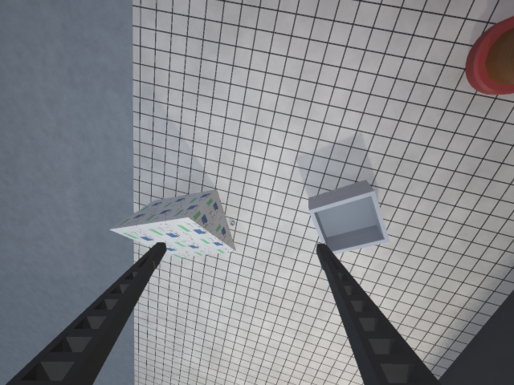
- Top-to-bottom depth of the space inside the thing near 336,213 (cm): 5
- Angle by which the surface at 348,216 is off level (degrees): 0
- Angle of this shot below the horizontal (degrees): 67
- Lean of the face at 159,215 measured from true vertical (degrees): 0
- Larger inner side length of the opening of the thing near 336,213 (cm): 9
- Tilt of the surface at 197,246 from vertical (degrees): 50
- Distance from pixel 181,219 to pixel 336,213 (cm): 26
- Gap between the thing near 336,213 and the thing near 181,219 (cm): 17
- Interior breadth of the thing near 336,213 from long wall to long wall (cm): 8
